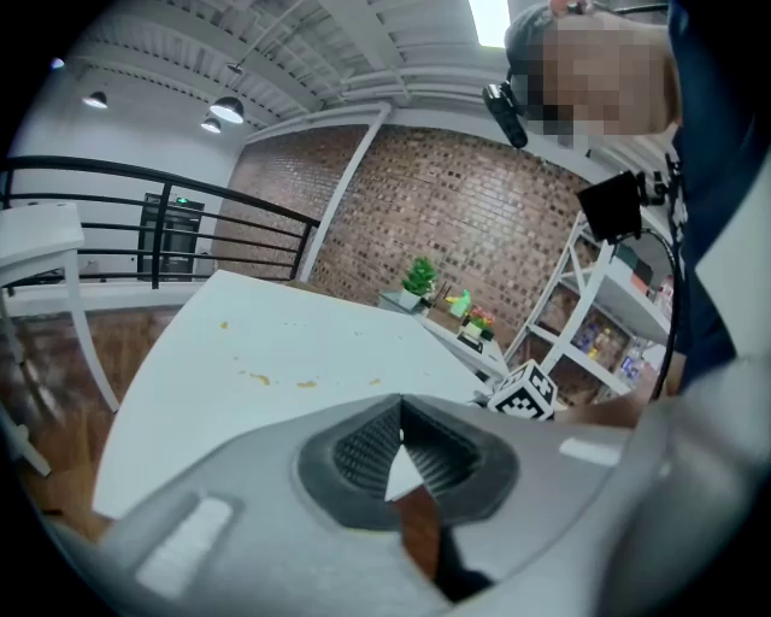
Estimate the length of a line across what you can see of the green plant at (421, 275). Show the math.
True size ≈ 17.2 cm
Edge pixels: (412, 292), (429, 262)
Apparent size = √((429 − 412)² + (292 − 262)²) = 34 px
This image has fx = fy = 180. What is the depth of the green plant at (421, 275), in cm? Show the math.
Depth = focal length × true size / apparent size = 180 × 17.2 / 34 = 91.1 cm
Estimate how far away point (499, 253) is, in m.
1.264
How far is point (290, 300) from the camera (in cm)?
48.9
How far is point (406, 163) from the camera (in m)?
1.531
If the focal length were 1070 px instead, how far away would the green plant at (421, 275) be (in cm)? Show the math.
Depth = focal length × true size / apparent size = 1070 × 17.2 / 34 = 541.3 cm
